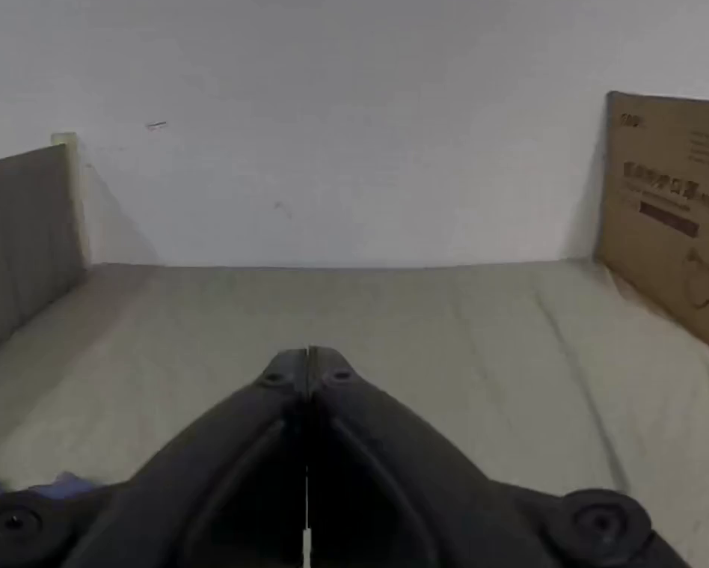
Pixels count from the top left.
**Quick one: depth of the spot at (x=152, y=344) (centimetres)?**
76.0 cm, roughly.

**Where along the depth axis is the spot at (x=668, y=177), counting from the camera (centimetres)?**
It's roughly 83.5 cm from the lens.

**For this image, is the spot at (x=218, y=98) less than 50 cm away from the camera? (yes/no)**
No.

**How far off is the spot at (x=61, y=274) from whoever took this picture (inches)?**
It's about 36.1 in away.

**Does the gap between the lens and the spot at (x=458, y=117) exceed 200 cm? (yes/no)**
No.

